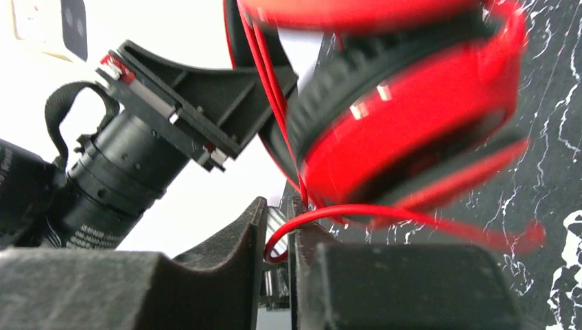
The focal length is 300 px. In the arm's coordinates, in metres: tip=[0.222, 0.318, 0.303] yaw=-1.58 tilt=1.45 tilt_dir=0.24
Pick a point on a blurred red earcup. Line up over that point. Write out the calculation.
Blurred red earcup: pixel (405, 124)
Spot straight below the gripper: (555, 243)
Gap right in the image ≈ 0.086 m, ignoring height (the point only appears left of the landing spot because of the viewpoint)
Gap up in the image ≈ -0.002 m
Image right, in the arm's axes = (cos(yaw), sin(yaw)) = (cos(-1.58), sin(-1.58)) = (-0.009, -1.000)
Image up, in the arm's axes = (-sin(yaw), cos(yaw)) = (1.000, -0.009)
Move = gap right × image right + gap up × image up = 0.086 × (-0.009, -1.000) + (-0.002) × (1.000, -0.009) = (-0.003, -0.086) m
Target = tip + move = (0.222, 0.318) + (-0.003, -0.086) = (0.219, 0.232) m
Length of the move = √((-0.003)² + (-0.086)²) = 0.086 m
Lined up before moving (within 0.02 m)? 0.086 ≥ 0.02, so no
